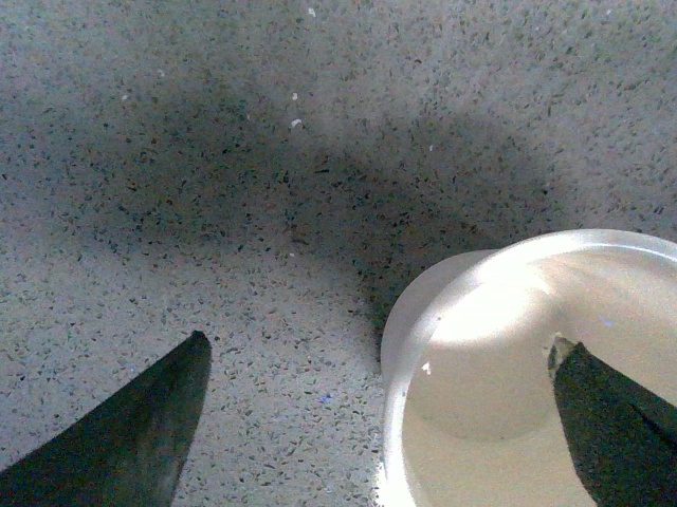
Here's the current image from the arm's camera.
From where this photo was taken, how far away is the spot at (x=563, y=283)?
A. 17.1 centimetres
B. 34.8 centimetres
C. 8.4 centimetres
A
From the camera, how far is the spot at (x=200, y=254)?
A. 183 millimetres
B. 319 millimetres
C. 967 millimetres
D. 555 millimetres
A
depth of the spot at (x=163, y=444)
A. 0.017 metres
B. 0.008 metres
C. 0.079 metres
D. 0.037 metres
C
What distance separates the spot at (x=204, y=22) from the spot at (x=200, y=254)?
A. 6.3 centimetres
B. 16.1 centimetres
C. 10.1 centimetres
C
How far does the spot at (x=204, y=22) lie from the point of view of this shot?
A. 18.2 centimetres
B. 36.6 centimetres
A
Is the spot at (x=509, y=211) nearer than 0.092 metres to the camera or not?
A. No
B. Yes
A
